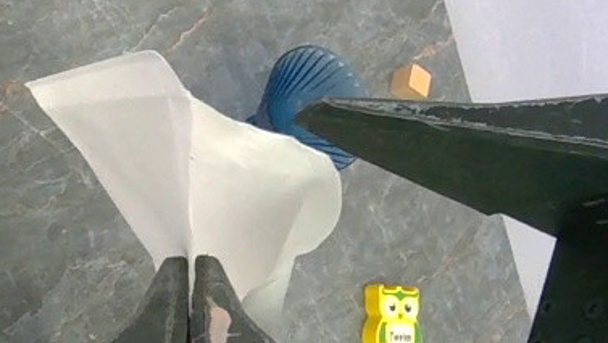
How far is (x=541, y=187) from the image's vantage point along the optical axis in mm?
162

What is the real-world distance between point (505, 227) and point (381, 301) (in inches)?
8.39

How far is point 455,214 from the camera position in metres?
0.71

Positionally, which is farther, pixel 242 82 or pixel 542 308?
pixel 242 82

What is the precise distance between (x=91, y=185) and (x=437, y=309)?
36.0cm

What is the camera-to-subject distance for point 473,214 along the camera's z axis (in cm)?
73.2

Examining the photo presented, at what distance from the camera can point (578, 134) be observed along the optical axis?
0.474 feet

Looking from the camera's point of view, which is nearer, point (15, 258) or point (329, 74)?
point (15, 258)

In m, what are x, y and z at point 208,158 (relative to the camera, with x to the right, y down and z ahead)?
(-0.022, -0.003, 0.157)

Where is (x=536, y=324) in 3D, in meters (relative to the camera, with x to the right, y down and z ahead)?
(0.058, 0.039, 0.186)

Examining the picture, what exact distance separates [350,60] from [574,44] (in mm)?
224

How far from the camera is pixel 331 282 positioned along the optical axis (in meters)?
0.60

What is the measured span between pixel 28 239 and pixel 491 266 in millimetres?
474

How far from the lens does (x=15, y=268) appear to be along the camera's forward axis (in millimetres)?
432

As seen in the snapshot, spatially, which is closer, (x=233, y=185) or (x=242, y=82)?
(x=233, y=185)

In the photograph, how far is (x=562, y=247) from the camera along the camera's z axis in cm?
19.1

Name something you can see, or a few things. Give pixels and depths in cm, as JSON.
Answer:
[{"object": "white paper filter", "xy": [215, 177], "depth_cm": 15.9}]

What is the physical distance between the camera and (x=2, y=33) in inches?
17.80
